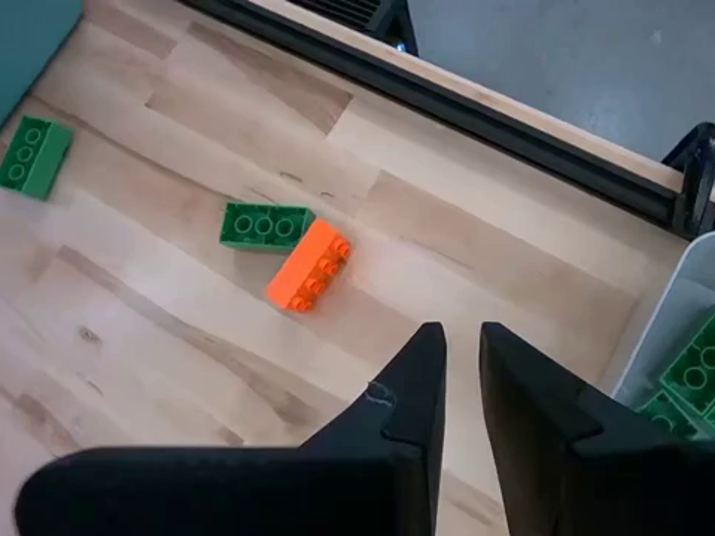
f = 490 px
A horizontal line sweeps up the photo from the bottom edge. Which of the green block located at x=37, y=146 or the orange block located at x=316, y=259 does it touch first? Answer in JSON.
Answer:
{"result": "the orange block"}
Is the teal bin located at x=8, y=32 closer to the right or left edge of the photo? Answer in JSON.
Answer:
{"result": "left"}
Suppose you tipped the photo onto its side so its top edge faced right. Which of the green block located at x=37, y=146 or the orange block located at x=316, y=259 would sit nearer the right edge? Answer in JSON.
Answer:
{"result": "the green block"}
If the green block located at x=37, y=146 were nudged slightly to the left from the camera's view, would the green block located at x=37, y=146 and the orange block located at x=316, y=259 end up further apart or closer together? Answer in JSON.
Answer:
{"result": "further apart"}
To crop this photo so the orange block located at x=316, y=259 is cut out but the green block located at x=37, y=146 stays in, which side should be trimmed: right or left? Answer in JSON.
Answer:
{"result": "right"}
